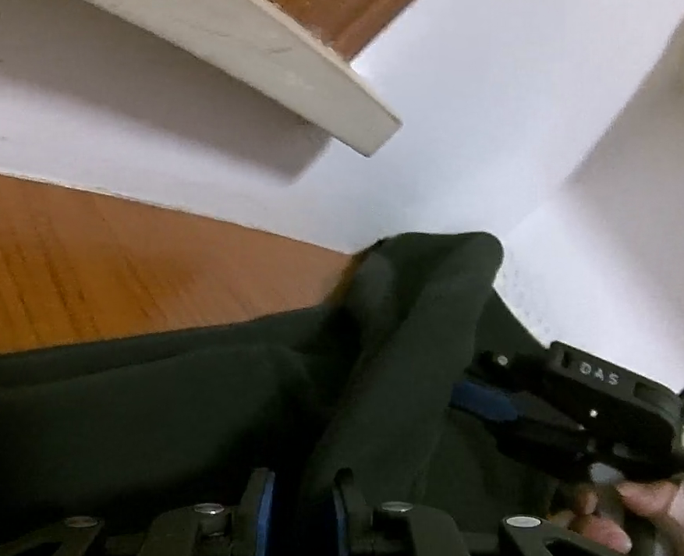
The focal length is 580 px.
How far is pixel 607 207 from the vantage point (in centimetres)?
73.4

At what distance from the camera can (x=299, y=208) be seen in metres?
0.373

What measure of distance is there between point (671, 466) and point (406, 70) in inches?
10.72

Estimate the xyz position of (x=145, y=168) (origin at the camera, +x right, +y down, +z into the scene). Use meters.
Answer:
(-0.088, -0.051, 0.251)

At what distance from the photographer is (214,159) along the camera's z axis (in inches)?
11.07

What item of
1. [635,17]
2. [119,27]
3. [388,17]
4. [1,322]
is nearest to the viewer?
[1,322]

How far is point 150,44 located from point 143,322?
0.346 feet

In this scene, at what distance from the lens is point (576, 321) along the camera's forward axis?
756 mm

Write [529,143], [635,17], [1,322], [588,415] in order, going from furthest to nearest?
[529,143] → [635,17] → [588,415] → [1,322]

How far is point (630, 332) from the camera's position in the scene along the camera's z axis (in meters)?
0.728

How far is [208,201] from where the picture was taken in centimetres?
30.5

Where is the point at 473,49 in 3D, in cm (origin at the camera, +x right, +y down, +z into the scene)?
(8.7, -15.0, 35.5)

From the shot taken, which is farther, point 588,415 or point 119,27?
point 588,415

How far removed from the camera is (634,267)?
2.375ft

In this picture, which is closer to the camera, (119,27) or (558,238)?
(119,27)

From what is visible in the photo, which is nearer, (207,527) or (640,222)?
(207,527)

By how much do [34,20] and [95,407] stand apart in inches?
4.93

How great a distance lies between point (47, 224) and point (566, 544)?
0.649 feet

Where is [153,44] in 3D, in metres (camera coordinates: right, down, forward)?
(-0.069, -0.090, 0.200)

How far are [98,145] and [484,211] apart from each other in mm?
486

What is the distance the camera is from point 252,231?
35.0cm

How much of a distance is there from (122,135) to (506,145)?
0.389 metres

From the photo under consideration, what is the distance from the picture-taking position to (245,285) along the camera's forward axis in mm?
294
